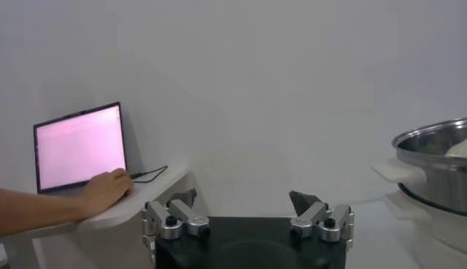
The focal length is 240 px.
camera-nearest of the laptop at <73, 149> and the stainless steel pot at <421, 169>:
stainless steel pot
